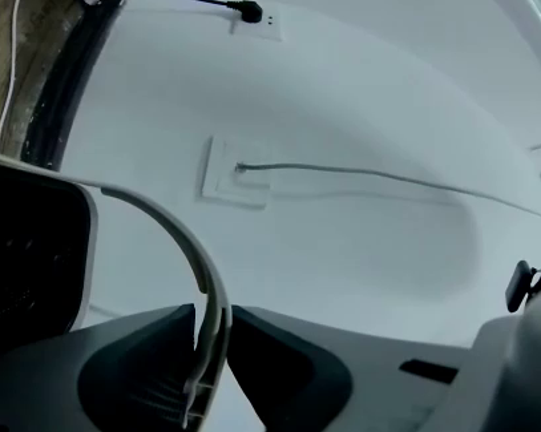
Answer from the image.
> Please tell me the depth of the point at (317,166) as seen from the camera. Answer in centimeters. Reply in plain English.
The distance between the lens and the point at (317,166) is 27.7 cm.
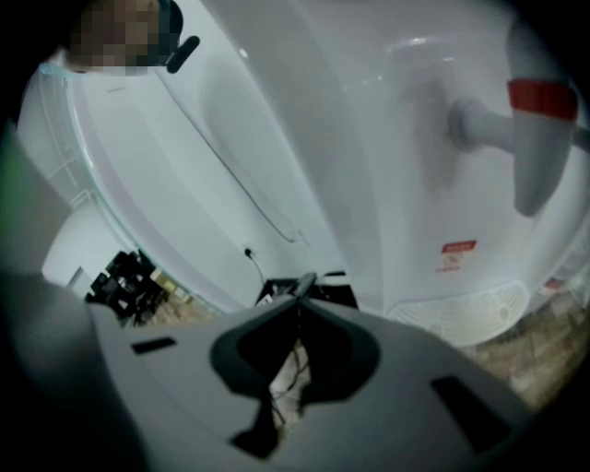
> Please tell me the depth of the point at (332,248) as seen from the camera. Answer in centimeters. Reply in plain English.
The distance between the lens and the point at (332,248) is 48.2 cm.
